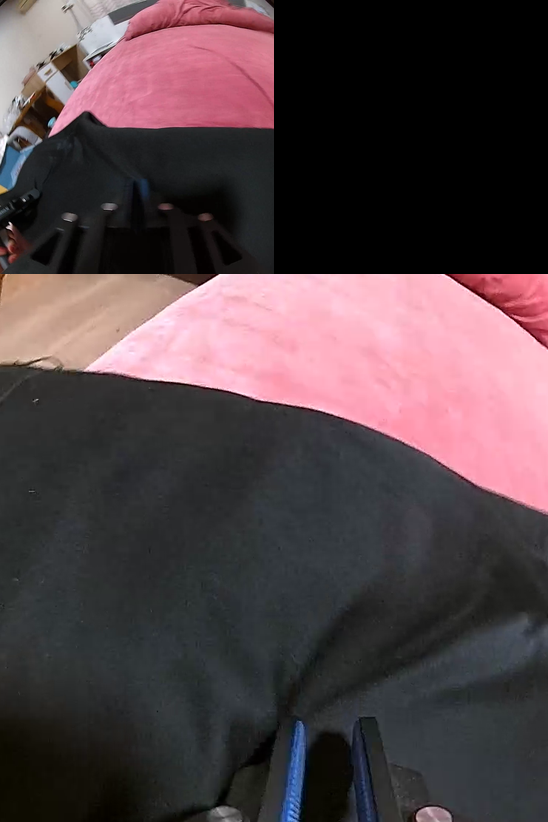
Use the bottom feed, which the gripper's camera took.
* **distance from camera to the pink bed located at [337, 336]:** 339 mm
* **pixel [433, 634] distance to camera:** 149 mm
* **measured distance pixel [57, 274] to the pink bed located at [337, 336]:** 1372 mm
